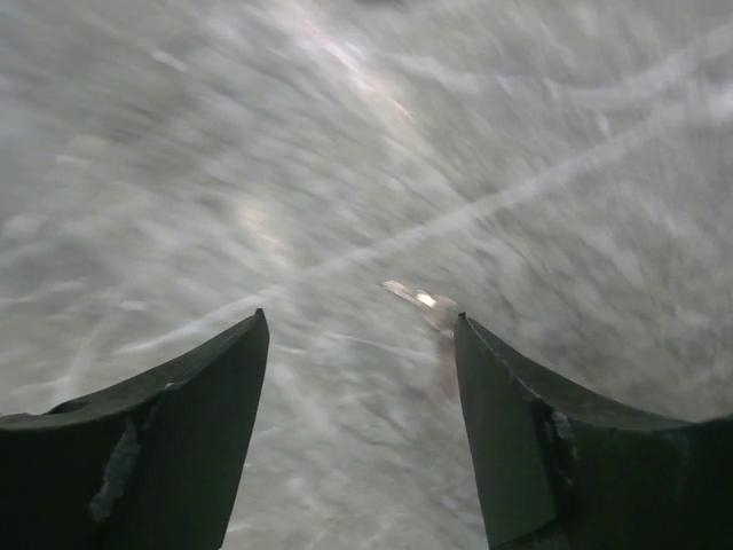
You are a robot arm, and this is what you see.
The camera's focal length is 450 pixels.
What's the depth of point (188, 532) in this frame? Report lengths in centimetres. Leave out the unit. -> 9.0
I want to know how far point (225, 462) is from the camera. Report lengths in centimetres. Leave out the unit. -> 10.9
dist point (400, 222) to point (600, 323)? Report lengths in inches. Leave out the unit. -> 4.5
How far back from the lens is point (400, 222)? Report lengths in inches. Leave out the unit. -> 9.4
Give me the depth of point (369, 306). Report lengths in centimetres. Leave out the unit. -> 24.6
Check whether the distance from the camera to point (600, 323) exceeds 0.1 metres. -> Yes
